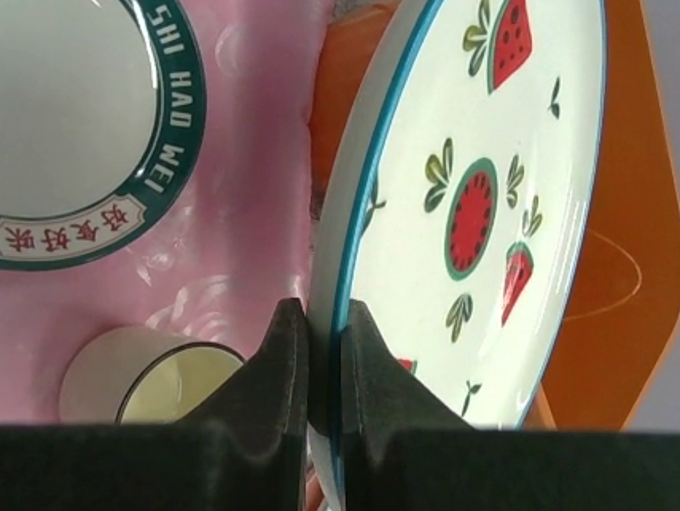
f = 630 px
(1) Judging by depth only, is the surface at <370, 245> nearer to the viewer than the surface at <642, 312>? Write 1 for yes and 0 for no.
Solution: 1
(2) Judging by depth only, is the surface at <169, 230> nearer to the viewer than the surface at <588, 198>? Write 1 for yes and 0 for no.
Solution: 0
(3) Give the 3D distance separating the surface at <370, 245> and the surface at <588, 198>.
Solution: ~6.5 in.
